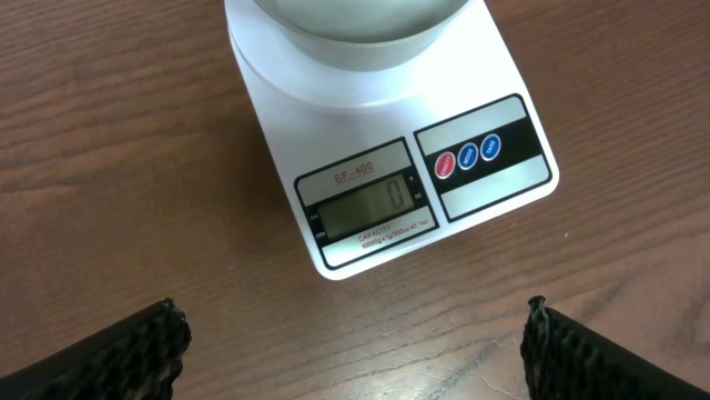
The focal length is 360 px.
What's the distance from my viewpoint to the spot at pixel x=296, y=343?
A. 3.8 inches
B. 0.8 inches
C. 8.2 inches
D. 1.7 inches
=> C.
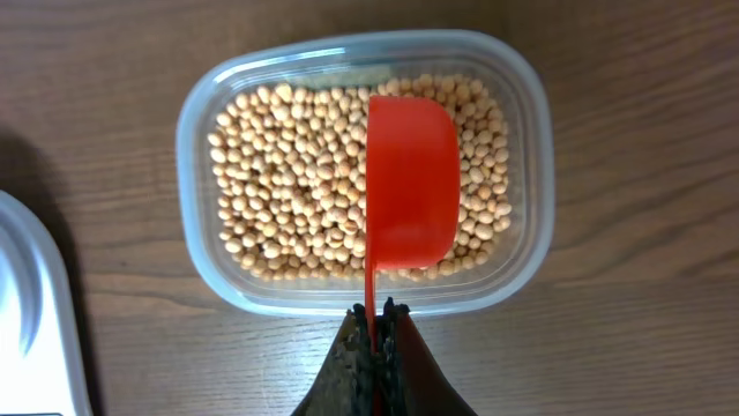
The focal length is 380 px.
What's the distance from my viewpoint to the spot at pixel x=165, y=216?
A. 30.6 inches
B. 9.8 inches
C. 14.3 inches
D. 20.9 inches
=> B.
